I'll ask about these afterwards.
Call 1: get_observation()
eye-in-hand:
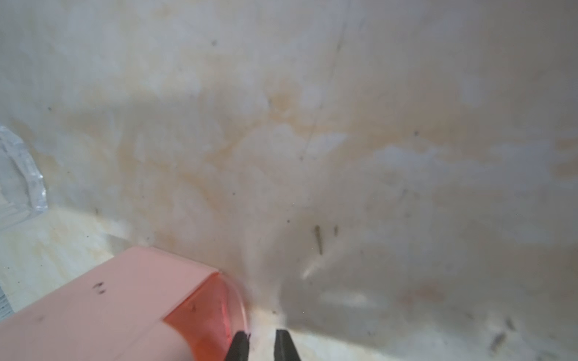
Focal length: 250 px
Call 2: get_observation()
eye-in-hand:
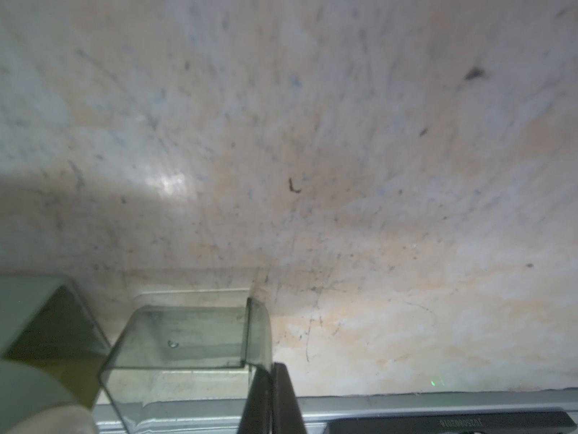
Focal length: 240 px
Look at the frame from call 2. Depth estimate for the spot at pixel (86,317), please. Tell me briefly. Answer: Approximately 8.9 cm.
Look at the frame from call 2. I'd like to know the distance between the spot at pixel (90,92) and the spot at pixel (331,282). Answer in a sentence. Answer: I'd say 9.0 cm.
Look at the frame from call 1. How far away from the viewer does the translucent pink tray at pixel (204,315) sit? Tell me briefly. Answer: 9.4 cm from the camera.
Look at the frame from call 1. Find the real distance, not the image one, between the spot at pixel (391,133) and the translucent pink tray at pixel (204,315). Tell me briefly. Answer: Estimated: 9.0 cm.
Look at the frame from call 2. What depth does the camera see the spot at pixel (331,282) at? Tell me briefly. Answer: Roughly 9.6 cm.
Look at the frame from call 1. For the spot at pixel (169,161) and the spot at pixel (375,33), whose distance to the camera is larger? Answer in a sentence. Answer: That would be the spot at pixel (169,161).
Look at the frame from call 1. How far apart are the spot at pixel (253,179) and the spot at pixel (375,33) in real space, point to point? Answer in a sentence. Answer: I get 5.1 cm.
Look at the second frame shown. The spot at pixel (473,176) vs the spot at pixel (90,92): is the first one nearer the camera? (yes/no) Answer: No.
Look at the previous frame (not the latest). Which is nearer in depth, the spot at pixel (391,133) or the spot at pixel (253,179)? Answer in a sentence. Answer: It's the spot at pixel (391,133).
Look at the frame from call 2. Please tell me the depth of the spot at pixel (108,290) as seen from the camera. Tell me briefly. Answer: Maybe 8.5 cm.
